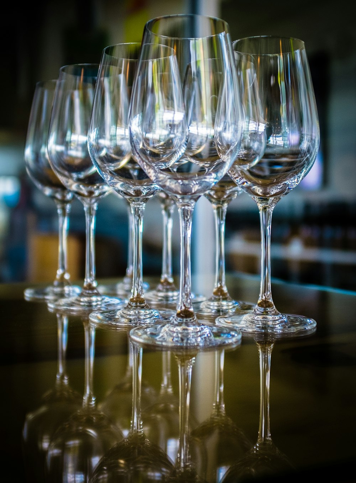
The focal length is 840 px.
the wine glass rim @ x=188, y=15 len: 2.2 inches
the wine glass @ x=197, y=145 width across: 2.8 inches
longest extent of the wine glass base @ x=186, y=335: 3.0 inches
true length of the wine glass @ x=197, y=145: 8.7 inches
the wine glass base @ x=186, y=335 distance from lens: 22.4 inches
